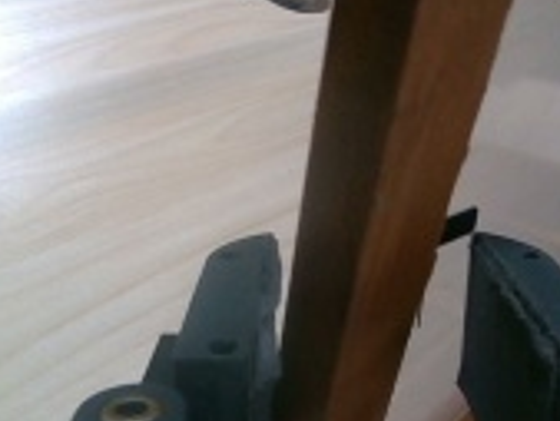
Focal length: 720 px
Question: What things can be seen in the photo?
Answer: A brown wooden bar, two dark gripper fingers, a pale wood-grain surface, a small black piece beside the bar and part of a greyish object at the top edge.

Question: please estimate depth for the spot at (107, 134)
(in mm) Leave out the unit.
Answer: 311

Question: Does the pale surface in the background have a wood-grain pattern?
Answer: Yes, it has a light wood-grain pattern.

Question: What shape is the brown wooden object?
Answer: It is a long, straight bar with flat sides.

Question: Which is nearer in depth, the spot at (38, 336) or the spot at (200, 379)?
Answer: spot at (200, 379)

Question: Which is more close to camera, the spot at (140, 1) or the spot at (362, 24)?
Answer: spot at (362, 24)

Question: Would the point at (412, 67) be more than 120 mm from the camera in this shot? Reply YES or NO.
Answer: NO

